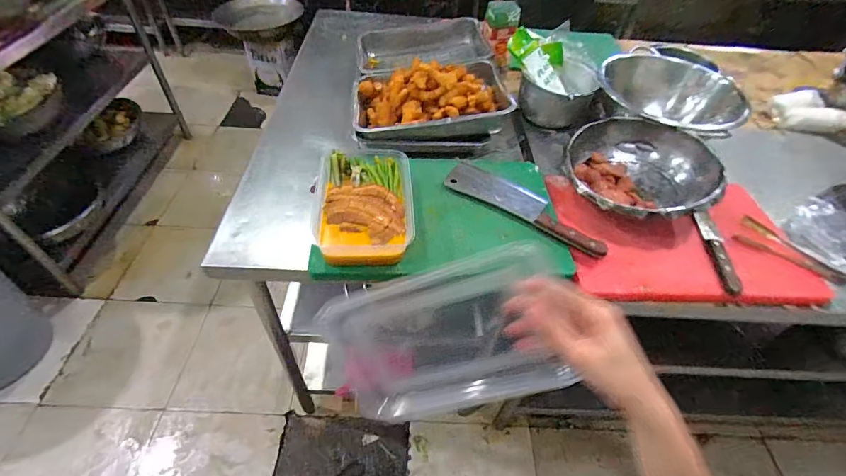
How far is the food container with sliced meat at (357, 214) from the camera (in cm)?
69.5
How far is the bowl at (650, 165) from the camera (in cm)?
78.4
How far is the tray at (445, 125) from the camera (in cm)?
90.4
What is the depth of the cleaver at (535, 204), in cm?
74.7
